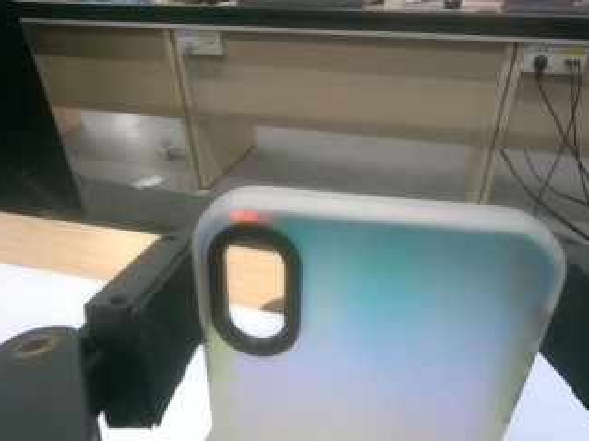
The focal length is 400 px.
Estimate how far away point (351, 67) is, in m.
1.399
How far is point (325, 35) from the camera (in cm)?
135.6
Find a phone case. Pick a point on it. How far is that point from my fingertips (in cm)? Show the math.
Where the fingertips would meet: pixel (357, 243), depth ≈ 11.2 cm
Phone case: pixel (377, 321), depth ≈ 8.1 cm
Forward = object depth - fingertip depth = 8.1 - 11.2 = -3.1 cm
Right of the fingertips ≈ 0.2 cm
Down from the fingertips ≈ 1.4 cm
Distance = √(forward² + right² + down²) = √((-3.1)² + 0.2² + 1.4²) = 3.4 cm
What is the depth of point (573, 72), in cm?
120.5
